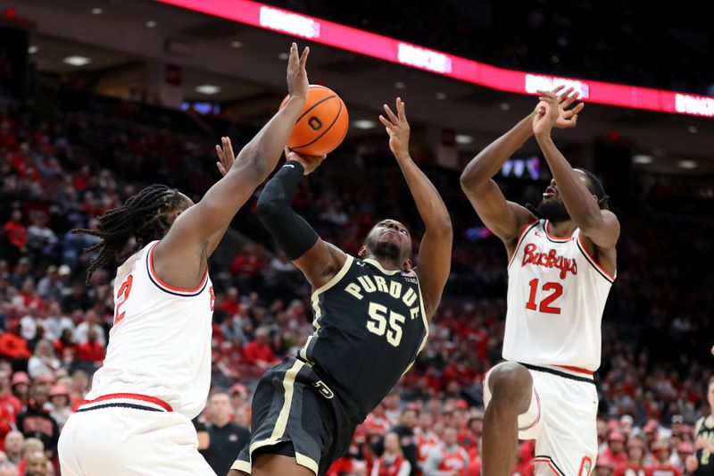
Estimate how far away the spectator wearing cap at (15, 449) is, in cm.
953.9
